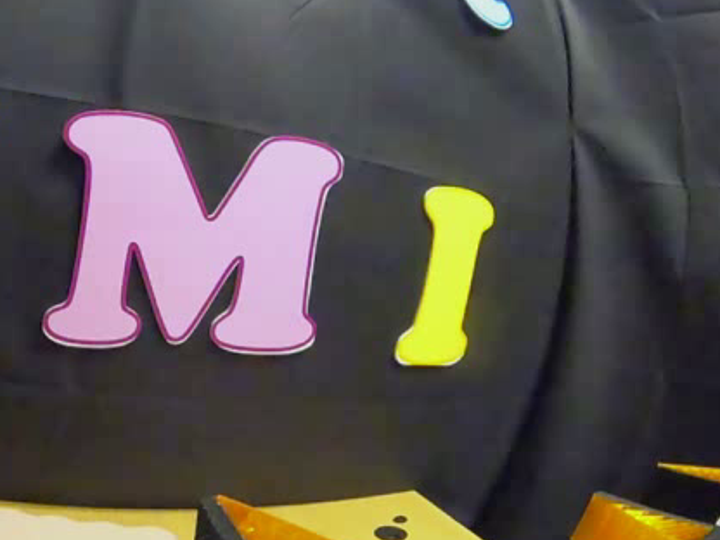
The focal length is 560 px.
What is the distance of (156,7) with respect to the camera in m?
0.58

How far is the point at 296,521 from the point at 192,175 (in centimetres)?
59.9

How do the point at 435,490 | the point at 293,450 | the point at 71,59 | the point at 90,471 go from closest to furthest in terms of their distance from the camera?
the point at 71,59
the point at 90,471
the point at 293,450
the point at 435,490

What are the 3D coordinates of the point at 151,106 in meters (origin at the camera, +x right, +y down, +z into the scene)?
(-0.231, -0.220, 0.591)

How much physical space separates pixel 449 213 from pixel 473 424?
43.5cm

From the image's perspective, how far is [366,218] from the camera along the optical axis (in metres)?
0.78

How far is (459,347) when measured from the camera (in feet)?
3.04

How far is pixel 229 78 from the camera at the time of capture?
0.64 metres

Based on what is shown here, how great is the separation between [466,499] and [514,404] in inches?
9.12

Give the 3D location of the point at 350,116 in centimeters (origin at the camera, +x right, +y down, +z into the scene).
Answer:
(-0.1, -23.0, 74.1)

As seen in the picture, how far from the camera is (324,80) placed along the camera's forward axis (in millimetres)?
713

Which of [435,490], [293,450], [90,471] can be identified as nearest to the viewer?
[90,471]

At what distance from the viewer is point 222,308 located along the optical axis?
2.248 feet

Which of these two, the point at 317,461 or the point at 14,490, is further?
the point at 317,461

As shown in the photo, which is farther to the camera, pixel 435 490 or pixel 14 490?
pixel 435 490

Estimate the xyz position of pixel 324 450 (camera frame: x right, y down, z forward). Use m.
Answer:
(-0.034, 0.311, 0.832)

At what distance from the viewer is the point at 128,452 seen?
2.185 feet

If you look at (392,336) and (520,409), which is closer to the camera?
(392,336)

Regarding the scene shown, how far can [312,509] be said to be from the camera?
83.8 centimetres

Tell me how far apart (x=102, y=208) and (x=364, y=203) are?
0.36 m

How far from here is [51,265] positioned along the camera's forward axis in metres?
0.56

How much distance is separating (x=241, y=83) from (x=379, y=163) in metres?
0.23

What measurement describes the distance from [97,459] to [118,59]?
59.1 centimetres
